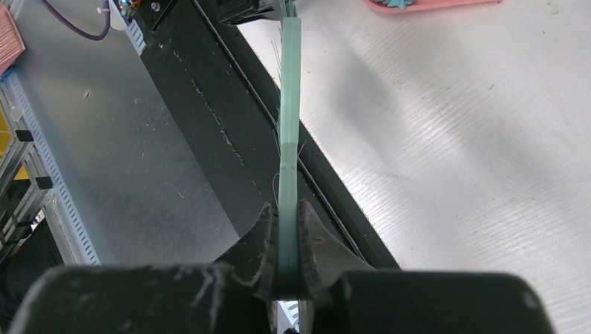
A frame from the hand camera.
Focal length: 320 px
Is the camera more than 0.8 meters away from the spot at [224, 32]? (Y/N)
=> N.
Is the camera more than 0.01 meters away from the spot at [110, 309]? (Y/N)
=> Y.
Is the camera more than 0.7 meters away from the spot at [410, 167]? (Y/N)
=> N.
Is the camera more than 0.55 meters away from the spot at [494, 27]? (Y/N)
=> N.
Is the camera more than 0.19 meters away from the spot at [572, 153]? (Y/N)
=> Y.
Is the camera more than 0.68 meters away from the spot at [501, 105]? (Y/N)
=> N.
